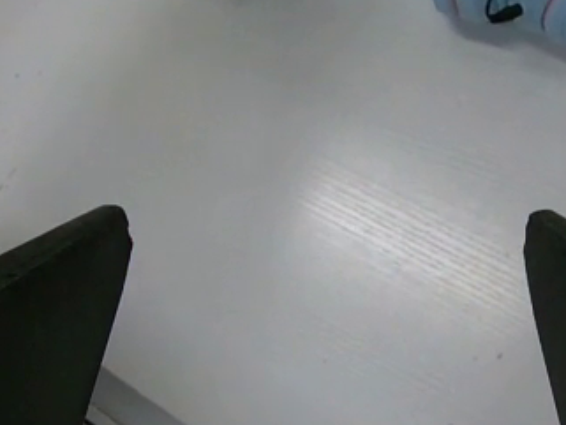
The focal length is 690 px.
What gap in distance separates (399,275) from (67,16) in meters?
0.391

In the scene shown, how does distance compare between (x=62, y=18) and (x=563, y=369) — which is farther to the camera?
(x=62, y=18)

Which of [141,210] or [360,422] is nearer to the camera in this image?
[360,422]

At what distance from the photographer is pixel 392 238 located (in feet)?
1.498

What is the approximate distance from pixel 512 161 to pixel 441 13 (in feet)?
0.404

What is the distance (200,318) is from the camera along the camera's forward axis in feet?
1.649

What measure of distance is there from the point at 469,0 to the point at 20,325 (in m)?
0.373

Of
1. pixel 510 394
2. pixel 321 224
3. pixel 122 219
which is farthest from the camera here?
pixel 321 224

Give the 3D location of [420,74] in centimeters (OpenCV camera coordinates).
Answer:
(9.7, -9.7, 47.3)

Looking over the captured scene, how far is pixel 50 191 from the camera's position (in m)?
0.588

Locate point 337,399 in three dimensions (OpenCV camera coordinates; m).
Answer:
(0.035, 0.116, 0.449)

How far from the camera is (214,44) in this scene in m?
0.554

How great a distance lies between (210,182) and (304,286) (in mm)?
111

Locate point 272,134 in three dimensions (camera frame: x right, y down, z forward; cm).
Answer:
(-0.7, -5.8, 51.2)

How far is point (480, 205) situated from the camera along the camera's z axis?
0.437 m

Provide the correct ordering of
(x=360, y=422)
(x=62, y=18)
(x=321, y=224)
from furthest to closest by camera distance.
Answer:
(x=62, y=18) → (x=321, y=224) → (x=360, y=422)

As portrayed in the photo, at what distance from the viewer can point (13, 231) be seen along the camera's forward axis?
0.595m

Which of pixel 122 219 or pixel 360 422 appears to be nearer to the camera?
pixel 122 219

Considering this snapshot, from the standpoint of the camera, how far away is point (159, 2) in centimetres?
58.8

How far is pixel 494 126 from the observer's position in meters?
0.443

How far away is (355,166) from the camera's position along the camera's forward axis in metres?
0.479

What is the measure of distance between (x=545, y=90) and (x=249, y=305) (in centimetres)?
24.6

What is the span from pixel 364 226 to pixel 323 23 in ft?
0.532
